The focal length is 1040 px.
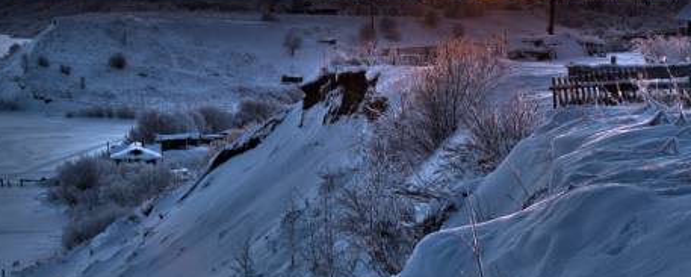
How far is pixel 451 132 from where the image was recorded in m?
12.6

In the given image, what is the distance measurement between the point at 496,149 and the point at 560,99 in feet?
10.0

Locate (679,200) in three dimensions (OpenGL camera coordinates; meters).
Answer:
(1.82, -0.34, -5.72)

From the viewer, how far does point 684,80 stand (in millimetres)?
12651

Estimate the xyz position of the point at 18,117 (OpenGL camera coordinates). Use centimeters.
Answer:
(-2014, 131, -6410)

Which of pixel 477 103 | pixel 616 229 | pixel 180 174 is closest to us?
pixel 616 229

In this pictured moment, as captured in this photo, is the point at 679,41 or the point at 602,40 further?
the point at 602,40

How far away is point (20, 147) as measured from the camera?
168ft

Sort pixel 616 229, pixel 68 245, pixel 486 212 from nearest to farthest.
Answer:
1. pixel 616 229
2. pixel 486 212
3. pixel 68 245

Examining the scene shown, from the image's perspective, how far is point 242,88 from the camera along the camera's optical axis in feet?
233

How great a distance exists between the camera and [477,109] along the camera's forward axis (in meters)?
11.2

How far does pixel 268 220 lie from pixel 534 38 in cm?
4478

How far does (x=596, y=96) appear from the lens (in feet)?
40.7

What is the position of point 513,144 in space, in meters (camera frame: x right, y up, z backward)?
(1.58, -0.06, -9.87)

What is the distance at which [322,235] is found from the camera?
10188 millimetres

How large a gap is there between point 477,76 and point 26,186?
102ft

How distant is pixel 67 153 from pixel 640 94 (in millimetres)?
41615

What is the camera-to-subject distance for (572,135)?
28.6ft

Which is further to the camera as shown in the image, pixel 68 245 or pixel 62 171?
pixel 62 171

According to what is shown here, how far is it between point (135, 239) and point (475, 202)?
9585mm

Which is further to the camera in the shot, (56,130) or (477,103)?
(56,130)

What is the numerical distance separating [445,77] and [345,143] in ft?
8.17

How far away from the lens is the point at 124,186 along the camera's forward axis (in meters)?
35.6
